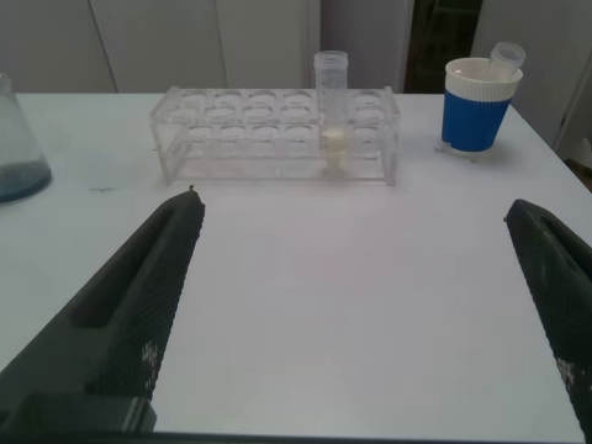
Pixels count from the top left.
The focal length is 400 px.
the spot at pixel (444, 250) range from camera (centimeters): 33
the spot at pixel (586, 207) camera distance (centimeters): 37
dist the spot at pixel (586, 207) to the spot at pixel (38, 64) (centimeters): 152
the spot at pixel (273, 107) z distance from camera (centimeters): 42
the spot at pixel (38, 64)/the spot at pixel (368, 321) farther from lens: spot at pixel (38, 64)
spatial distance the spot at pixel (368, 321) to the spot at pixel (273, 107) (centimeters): 25
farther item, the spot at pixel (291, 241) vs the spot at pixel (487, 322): spot at pixel (291, 241)
